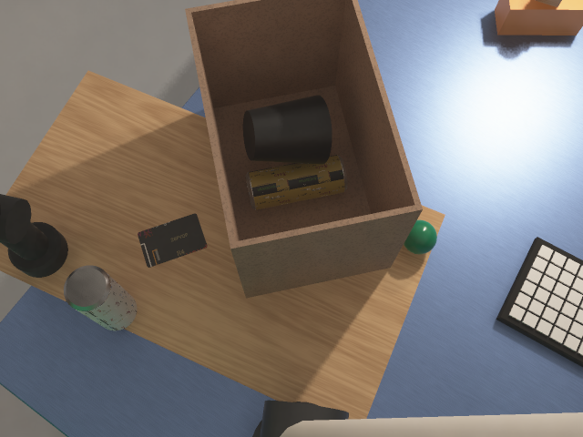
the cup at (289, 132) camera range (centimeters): 75.9
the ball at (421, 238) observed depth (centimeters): 80.1
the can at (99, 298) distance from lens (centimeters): 68.3
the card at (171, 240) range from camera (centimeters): 84.6
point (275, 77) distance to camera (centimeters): 87.6
